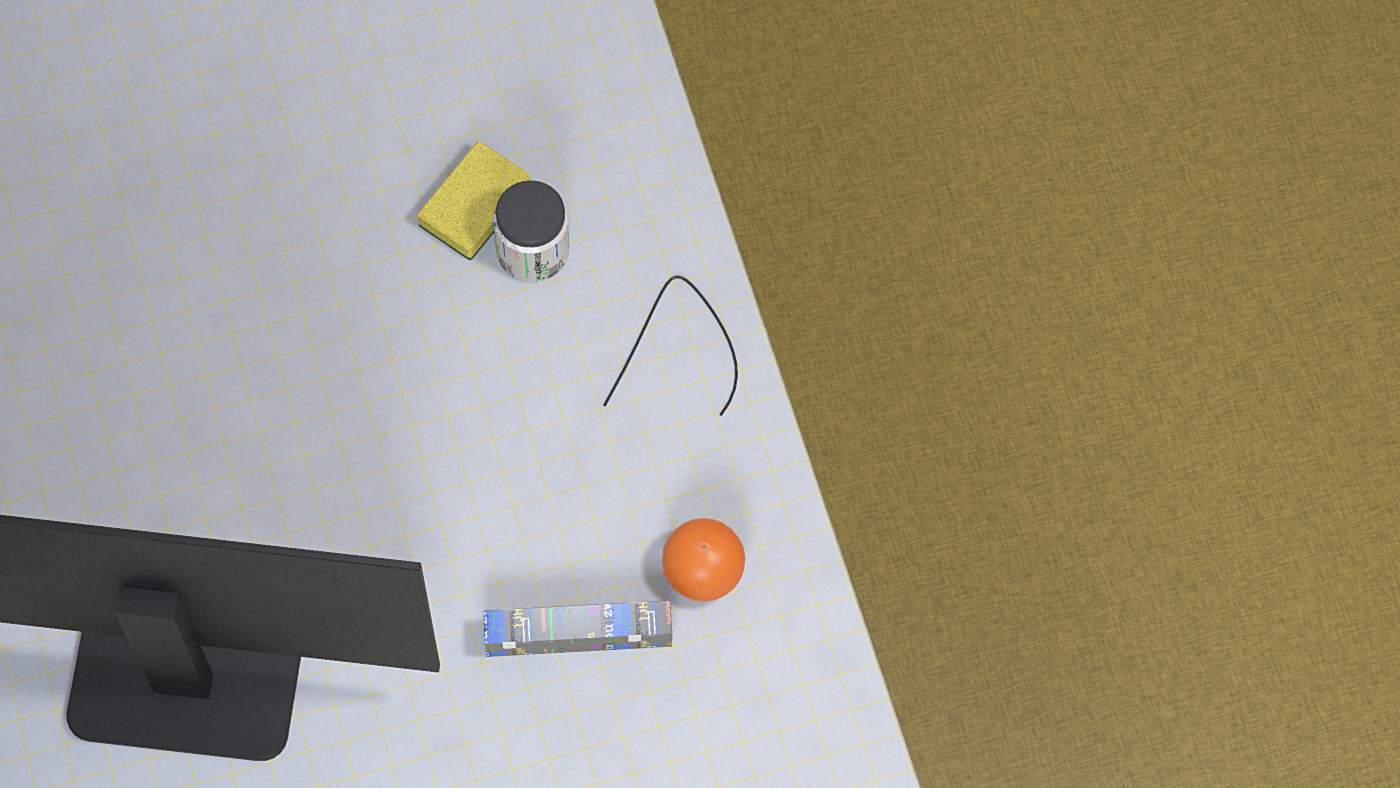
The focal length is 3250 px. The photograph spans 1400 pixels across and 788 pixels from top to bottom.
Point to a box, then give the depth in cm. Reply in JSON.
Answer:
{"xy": [577, 628], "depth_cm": 321.2}

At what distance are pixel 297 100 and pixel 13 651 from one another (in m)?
0.663

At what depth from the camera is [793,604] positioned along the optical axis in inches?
128.85

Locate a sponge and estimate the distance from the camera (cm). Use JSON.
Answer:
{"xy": [469, 200], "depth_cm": 339.2}

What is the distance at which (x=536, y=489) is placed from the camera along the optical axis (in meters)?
3.311

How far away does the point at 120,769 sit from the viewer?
10.489 ft

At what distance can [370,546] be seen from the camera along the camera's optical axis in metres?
3.285

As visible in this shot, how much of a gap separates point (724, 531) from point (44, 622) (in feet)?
2.189

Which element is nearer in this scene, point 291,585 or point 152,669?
point 291,585

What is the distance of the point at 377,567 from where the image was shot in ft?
9.302

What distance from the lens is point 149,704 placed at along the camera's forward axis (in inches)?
126.41

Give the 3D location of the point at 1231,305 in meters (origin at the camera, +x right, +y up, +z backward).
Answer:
(0.689, 0.115, -4.216)

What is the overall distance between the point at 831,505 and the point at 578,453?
836 millimetres

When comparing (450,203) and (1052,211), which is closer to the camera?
(450,203)

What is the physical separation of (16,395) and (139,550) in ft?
1.738

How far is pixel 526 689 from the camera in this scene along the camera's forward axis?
127.37 inches

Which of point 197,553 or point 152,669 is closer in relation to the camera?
point 197,553

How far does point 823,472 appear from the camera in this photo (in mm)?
4121

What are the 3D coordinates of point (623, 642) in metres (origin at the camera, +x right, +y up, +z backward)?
(-0.076, -0.247, -3.229)
